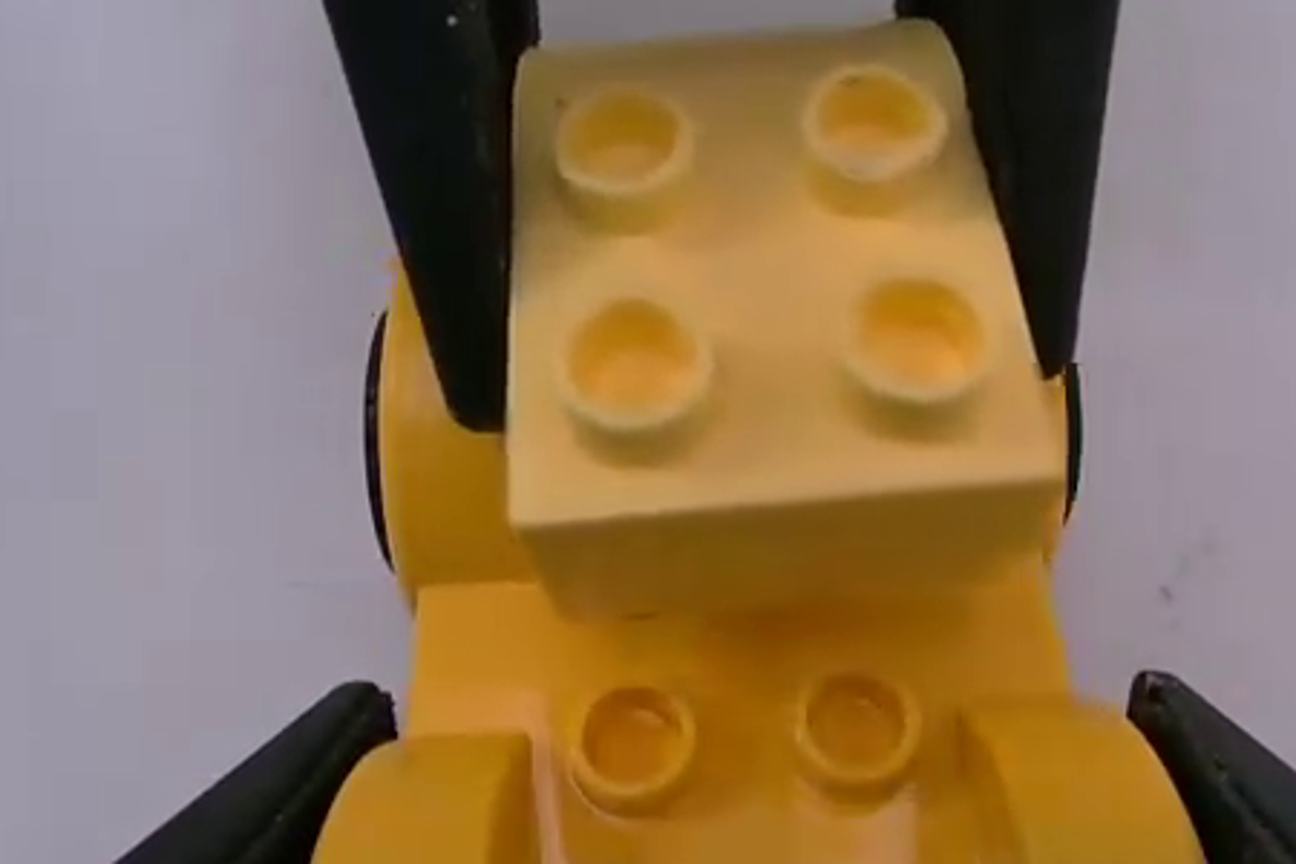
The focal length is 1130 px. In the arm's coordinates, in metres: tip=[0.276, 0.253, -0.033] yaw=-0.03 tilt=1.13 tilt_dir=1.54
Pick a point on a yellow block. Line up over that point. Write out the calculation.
Yellow block: pixel (779, 396)
Going straight down, the gripper lands at: (754, 744)
Error right in the picture: about 0.002 m
Error up in the picture: about 0.008 m
Picture right, in the arm's axes = (cos(yaw), sin(yaw)) = (cos(-0.03), sin(-0.03)) = (1.000, -0.030)
Picture up, in the arm's axes = (-sin(yaw), cos(yaw)) = (0.030, 1.000)
Move = error right * picture right + error up * picture up = 0.002 * (1.000, -0.030) + 0.008 * (0.030, 1.000) = (0.002, 0.008) m
New position = tip + move = (0.276, 0.253) + (0.002, 0.008) = (0.278, 0.261) m
Distance to move = sqrt(0.002^2 + 0.008^2) = 0.008 m
Lined up already (within 0.02 m)? 0.008 < 0.02, so yes
